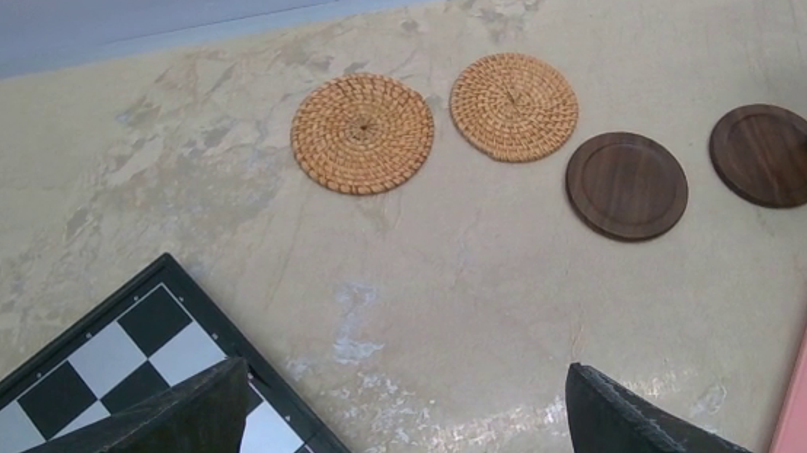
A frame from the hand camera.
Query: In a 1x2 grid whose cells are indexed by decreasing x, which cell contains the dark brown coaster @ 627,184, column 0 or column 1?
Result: column 0
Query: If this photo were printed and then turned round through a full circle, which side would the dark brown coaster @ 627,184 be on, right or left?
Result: right
